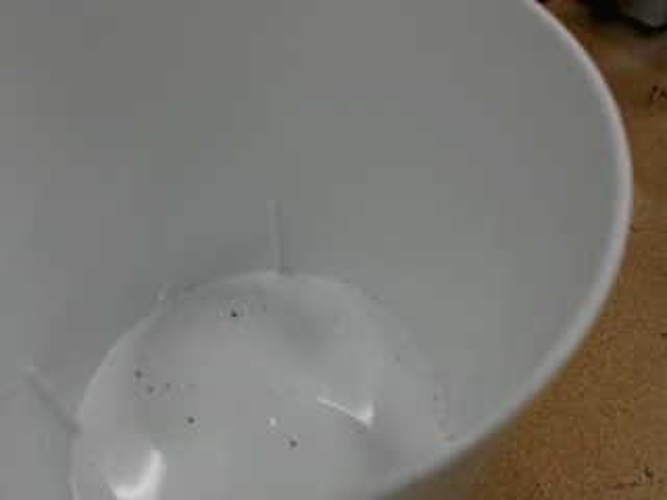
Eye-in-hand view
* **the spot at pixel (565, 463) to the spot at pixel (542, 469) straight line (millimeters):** 15
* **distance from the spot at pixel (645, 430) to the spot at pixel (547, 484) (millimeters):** 76
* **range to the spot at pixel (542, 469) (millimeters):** 380
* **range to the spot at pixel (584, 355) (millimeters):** 438
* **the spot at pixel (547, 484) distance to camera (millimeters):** 374
